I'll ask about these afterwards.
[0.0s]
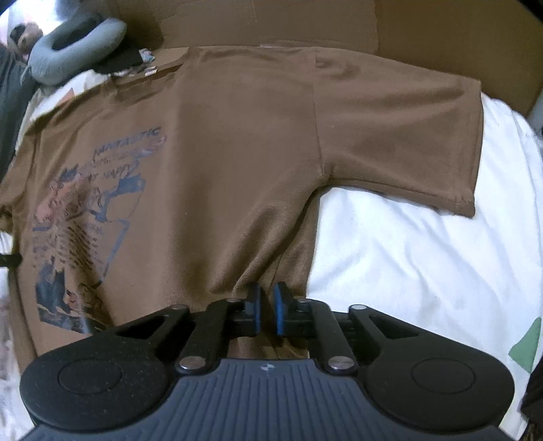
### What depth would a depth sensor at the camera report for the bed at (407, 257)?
15.0cm

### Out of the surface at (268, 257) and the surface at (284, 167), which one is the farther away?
the surface at (284, 167)

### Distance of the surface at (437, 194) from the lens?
15.9cm

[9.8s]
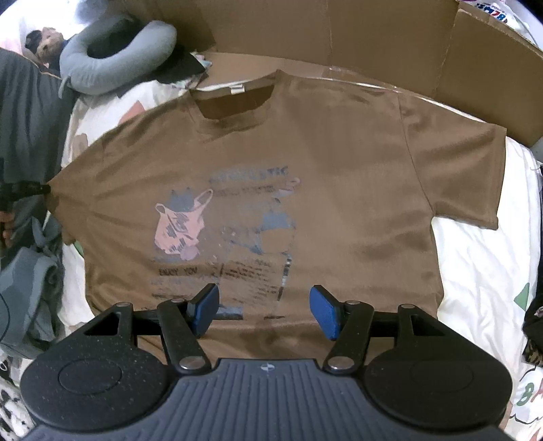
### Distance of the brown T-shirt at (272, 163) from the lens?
36.2cm

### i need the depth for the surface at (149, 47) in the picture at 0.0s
51.1cm

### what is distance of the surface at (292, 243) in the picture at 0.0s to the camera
16.7cm

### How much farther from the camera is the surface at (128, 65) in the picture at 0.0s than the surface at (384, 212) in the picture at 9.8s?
13.1cm

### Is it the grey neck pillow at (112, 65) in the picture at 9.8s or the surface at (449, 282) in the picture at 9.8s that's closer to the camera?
the surface at (449, 282) in the picture at 9.8s

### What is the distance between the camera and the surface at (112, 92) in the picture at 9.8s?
44.7cm

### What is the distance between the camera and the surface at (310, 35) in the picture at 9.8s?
38.5cm

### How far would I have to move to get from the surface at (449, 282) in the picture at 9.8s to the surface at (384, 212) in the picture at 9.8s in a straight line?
13.0cm

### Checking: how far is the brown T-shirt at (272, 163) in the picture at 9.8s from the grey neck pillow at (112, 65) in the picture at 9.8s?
42.9cm

